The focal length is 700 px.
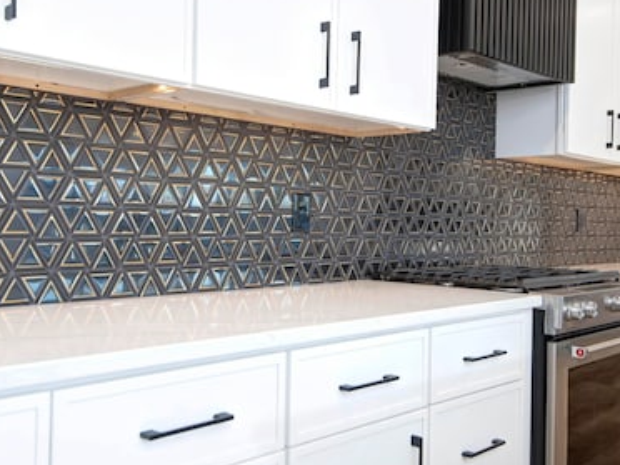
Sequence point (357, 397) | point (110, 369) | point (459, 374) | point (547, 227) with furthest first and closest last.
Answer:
point (547, 227) → point (459, 374) → point (357, 397) → point (110, 369)

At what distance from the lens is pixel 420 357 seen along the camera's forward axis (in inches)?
66.1

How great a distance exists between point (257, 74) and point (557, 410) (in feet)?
4.23

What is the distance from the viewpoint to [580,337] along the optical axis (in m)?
2.12

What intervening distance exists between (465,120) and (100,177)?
1677mm

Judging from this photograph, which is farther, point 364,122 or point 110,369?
point 364,122

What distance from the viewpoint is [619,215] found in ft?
13.4

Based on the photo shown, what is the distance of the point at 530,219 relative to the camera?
325 cm

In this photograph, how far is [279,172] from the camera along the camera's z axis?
2.13 metres

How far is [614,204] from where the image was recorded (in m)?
4.02

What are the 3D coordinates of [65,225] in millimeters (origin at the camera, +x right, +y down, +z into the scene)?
(-566, -16, 1644)

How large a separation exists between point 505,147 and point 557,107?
267 mm

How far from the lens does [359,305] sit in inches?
67.8

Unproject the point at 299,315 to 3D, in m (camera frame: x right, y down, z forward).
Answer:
(-0.02, 0.18, 1.53)

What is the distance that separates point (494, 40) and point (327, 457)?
1.60m

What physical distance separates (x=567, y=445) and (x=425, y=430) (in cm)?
63

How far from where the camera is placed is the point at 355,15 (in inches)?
73.8

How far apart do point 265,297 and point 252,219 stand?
0.95 feet

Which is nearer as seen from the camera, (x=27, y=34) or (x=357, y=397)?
(x=27, y=34)

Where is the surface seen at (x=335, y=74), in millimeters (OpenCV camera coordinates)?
(68, -412, 1820)

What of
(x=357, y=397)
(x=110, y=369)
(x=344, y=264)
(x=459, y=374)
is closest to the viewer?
(x=110, y=369)

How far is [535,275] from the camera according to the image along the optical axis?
2.36 m

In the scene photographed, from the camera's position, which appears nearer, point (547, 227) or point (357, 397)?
point (357, 397)
